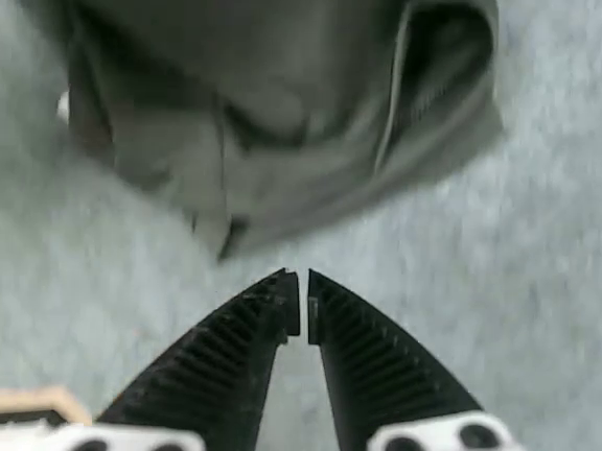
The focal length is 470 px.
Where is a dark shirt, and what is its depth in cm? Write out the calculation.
Position in the image: (282, 100)
Edge pixels: (61, 117), (499, 117)
Span in the image = 499 − 61 = 438 px
Real span ≈ 18.6 cm
Distance = focal length × real span / span in the image = 470 × 18.6 / 438 = 20.0 cm
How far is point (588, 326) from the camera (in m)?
0.25
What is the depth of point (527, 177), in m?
0.22
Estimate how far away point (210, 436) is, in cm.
7.9
